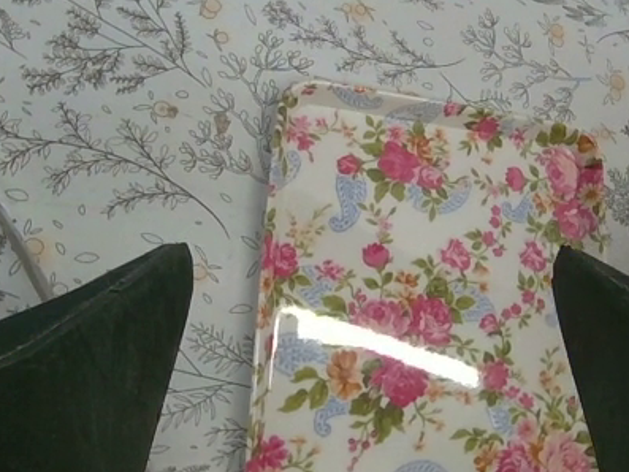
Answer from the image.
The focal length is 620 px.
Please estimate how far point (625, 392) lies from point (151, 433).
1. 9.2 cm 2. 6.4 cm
1
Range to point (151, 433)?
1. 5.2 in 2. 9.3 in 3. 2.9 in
1
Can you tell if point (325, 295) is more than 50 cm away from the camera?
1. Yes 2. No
2
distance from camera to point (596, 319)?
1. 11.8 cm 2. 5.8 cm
1
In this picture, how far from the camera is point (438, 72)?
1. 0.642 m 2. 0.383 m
2
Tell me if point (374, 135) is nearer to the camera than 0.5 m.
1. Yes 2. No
1
